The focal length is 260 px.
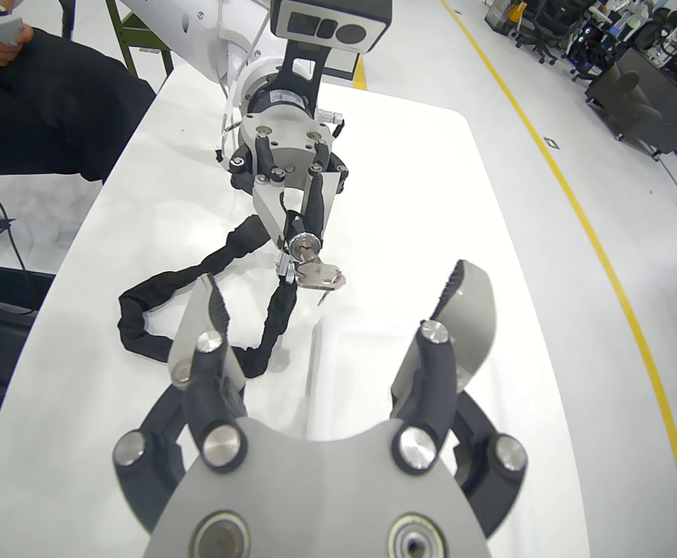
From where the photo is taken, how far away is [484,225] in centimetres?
41.3

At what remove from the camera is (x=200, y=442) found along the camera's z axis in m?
0.061

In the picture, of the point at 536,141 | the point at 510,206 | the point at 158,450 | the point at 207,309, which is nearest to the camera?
the point at 158,450

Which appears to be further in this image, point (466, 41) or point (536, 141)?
point (466, 41)

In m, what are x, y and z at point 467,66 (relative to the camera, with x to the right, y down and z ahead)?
(1.119, -1.832, 2.044)

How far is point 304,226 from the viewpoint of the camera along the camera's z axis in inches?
6.92

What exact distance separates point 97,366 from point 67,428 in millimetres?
57

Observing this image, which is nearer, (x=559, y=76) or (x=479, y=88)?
(x=479, y=88)

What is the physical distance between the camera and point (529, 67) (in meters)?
2.340

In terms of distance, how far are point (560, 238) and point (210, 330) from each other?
1.868 metres

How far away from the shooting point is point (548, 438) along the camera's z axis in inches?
11.44

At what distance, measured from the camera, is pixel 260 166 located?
0.178m

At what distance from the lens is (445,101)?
167.8 cm

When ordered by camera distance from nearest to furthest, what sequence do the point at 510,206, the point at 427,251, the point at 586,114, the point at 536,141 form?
the point at 427,251
the point at 510,206
the point at 536,141
the point at 586,114

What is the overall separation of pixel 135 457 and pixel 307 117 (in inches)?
9.41

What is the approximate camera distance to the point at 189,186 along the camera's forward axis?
13.24 inches

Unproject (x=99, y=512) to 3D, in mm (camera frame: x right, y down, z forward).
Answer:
(-200, 198, 191)

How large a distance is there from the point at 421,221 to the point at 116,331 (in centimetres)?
40.5

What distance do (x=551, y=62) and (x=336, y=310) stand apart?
158.75 inches

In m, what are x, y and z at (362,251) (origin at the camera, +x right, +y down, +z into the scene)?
(0.031, -0.038, 0.345)

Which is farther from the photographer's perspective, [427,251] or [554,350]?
[554,350]

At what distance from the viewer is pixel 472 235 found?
398 mm
